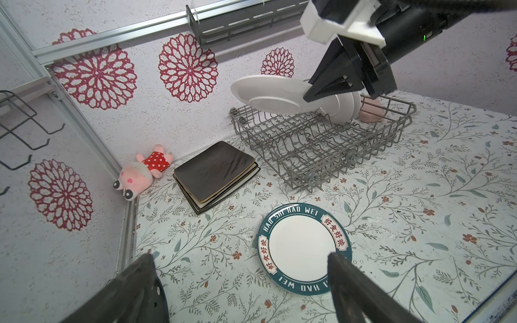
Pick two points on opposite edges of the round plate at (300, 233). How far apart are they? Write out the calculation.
Actual span ~ 17.8 cm
Edges: (276, 283), (327, 212)
Apparent span = sqrt((327 - 276)**2 + (283 - 212)**2) = 87 px
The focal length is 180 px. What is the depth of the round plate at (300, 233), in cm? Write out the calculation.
Depth = focal length * actual span / apparent span = 180 * 17.8 / 87 = 36.8 cm
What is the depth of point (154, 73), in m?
0.61
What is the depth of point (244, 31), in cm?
57.0
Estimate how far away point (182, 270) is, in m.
0.40
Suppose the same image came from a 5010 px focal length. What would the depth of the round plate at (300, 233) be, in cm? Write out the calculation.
Depth = focal length * actual span / apparent span = 5010 * 17.8 / 87 = 1025.0 cm
